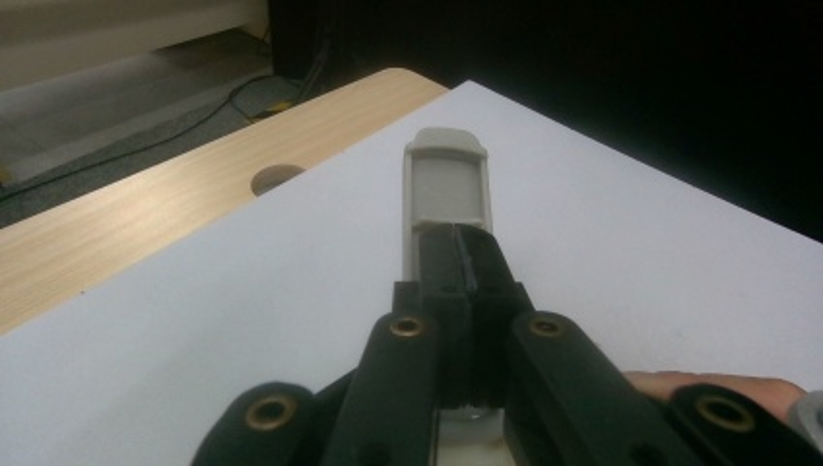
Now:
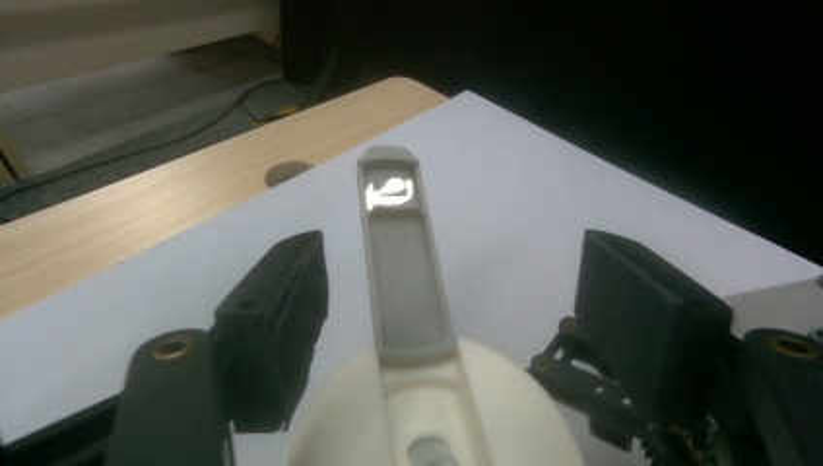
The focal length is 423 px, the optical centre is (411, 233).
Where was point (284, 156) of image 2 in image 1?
[275, 158]
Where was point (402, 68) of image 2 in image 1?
[398, 59]
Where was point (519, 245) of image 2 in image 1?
[536, 251]
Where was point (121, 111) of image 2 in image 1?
[107, 112]
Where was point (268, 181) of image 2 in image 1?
[254, 188]
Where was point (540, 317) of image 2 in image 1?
hidden
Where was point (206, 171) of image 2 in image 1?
[188, 178]
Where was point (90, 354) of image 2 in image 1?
[50, 403]
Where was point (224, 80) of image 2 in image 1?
[213, 77]
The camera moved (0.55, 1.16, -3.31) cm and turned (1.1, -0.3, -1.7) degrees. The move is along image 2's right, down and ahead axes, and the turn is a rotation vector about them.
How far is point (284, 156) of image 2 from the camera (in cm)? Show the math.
Same point in image 1: (275, 158)
Lens distortion: small
Corrected for the turn = (275, 158) rotated by (-1.1, 0.3, 1.7) degrees = (280, 163)
Parallax in y = 163 − 156 = 7 px, too small to triangulate
Estimated depth ≈ 40.3 cm
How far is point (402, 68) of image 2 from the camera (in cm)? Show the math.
Same point in image 1: (398, 59)
Lens distortion: small
Corrected for the turn = (398, 59) rotated by (-1.1, 0.3, 1.7) degrees = (405, 68)
Parallax in x = 405 − 402 = 3 px, too small to triangulate
Estimated depth ≈ 100.6 cm
